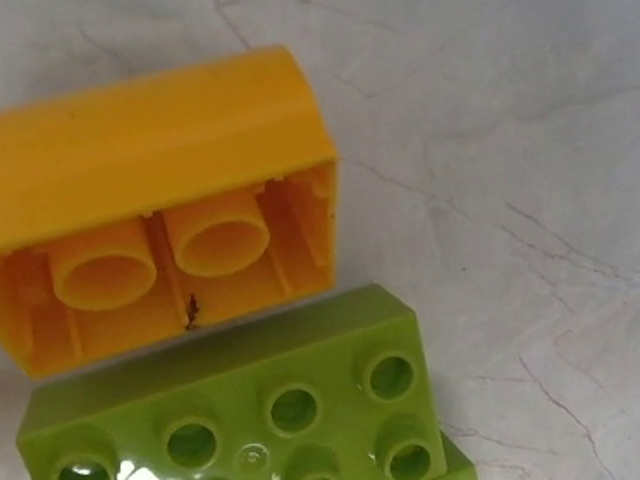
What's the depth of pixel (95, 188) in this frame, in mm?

79 millimeters

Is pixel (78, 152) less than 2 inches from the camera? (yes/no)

No

